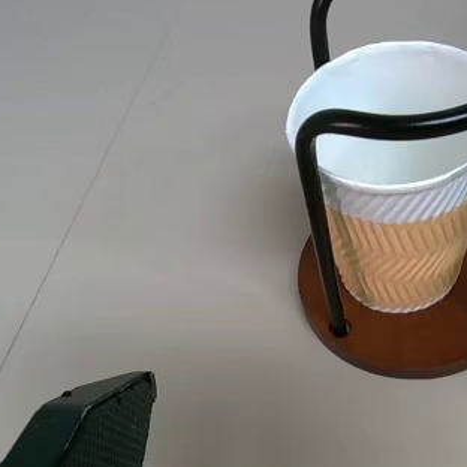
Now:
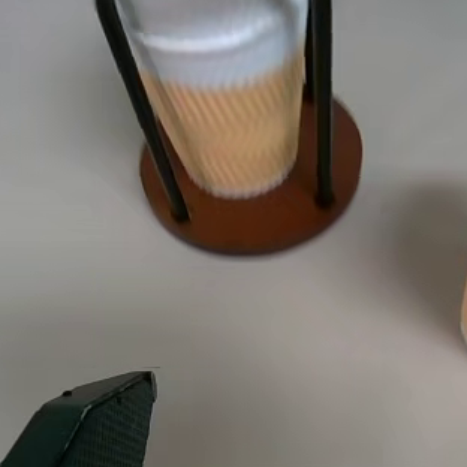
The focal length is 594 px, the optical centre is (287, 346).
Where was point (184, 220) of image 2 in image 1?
[343, 335]
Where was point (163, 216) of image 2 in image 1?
[319, 326]
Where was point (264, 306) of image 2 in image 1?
[420, 428]
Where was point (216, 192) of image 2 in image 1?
[374, 306]
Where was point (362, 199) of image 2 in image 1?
out of view
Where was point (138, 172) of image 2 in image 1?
[294, 278]
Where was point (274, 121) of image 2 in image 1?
[447, 247]
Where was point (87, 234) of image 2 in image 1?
[242, 338]
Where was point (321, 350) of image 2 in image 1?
out of view
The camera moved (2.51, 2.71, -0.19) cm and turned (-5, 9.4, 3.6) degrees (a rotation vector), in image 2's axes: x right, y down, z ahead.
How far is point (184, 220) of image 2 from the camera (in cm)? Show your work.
In image 1: (343, 335)
Lens distortion: small
With the camera's turn undone = (343, 335) rotated by (5, -9.4, -3.6) degrees = (243, 282)
Disparity in y = 282 − 220 = 62 px
Pixels from centre = 282 − 346 = -64 px
Depth = (focal length × move down − pixels from centre × move ahead) ÷ disparity = (594 × 2.71 − (-64) × (-0.19)) ÷ 62 = (1609.74 − 12.16) ÷ 62 = 1597.58 ÷ 62 = 25.8 cm
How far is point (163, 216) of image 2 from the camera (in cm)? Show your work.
In image 1: (319, 326)
Lens distortion: small
With the camera's turn undone = (319, 326) rotated by (5, -9.4, -3.6) degrees = (218, 275)
Disparity in y = 275 − 216 = 59 px
Pixels from centre = 275 − 346 = -71 px
Depth = (focal length × move down − pixels from centre × move ahead) ÷ disparity = (594 × 2.71 − (-71) × (-0.19)) ÷ 59 = (1609.74 − 13.49) ÷ 59 = 1596.25 ÷ 59 = 27.1 cm
